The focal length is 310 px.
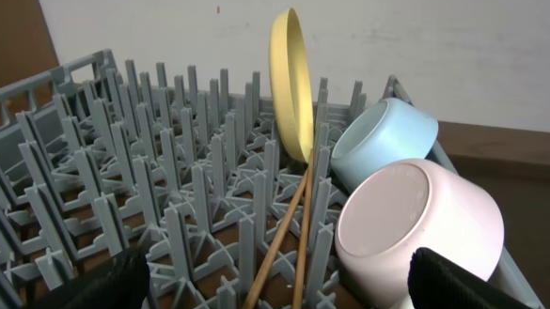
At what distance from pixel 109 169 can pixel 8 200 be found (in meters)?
0.097

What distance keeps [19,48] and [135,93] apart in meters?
0.234

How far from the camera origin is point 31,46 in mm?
568

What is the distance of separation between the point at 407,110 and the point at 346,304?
0.601ft

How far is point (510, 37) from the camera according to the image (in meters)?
0.503

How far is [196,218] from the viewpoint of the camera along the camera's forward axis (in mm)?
286

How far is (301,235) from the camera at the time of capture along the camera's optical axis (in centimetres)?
28.2

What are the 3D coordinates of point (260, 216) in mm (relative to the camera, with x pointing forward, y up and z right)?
(273, -55, -13)

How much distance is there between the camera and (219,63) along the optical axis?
59.0 cm

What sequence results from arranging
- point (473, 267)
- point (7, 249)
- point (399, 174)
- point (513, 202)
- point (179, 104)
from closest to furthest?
point (473, 267) → point (399, 174) → point (7, 249) → point (513, 202) → point (179, 104)

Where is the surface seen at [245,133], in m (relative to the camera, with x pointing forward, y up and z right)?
(0.456, 0.031, -0.043)

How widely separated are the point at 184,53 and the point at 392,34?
0.382 metres

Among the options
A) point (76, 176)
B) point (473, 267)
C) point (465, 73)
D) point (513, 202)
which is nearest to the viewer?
point (473, 267)

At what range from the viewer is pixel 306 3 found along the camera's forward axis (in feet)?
1.699

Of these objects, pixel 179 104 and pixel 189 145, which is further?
pixel 179 104

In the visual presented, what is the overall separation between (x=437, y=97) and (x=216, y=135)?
45.3 centimetres

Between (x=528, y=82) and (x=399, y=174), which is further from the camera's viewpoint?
(x=528, y=82)

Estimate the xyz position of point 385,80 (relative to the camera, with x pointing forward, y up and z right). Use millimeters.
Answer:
(563, 137, 203)

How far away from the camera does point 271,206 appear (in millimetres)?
331

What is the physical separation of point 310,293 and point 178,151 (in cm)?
25.8

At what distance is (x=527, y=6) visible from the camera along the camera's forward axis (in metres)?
0.478

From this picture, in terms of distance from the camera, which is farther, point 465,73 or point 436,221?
point 465,73

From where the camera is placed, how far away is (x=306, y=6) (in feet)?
1.707
